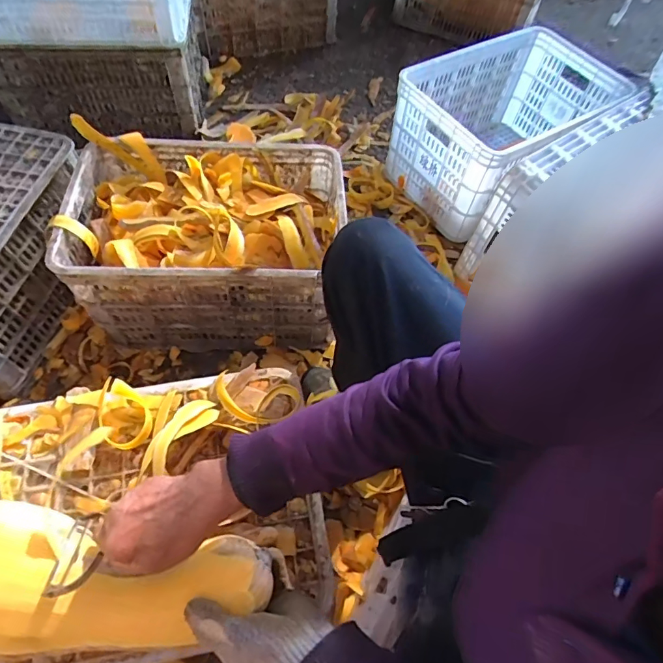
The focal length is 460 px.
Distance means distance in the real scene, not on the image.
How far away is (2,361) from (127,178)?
1.517 feet

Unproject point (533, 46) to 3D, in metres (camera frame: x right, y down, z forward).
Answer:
(0.592, -0.837, 1.341)

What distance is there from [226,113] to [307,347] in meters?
0.870

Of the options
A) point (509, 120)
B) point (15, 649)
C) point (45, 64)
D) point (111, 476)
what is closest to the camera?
point (15, 649)

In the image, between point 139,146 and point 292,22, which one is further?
point 292,22

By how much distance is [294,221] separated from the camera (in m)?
0.923

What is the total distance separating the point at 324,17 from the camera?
1651mm

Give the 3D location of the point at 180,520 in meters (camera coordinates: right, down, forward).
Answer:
(-0.140, 0.174, 0.422)

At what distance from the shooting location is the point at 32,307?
3.075ft

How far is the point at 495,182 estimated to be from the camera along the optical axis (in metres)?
1.058

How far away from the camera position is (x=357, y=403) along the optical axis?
0.412m

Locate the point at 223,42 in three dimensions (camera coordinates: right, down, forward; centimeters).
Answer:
(-36.7, -98.3, 155.4)

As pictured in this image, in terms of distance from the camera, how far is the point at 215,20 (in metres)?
1.485

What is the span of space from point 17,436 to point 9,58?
0.999 meters

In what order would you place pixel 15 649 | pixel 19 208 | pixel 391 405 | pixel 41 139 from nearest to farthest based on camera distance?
pixel 391 405
pixel 15 649
pixel 19 208
pixel 41 139

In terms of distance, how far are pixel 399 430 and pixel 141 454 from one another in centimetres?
41.3

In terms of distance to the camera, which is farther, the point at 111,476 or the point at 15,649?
the point at 111,476

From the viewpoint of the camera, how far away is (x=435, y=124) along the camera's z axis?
111.2 cm

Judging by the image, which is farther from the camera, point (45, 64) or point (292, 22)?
point (292, 22)

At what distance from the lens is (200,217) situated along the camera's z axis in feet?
2.915

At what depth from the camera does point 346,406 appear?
0.412 meters

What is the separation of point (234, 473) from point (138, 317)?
1.980 feet

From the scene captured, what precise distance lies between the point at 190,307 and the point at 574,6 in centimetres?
227.8
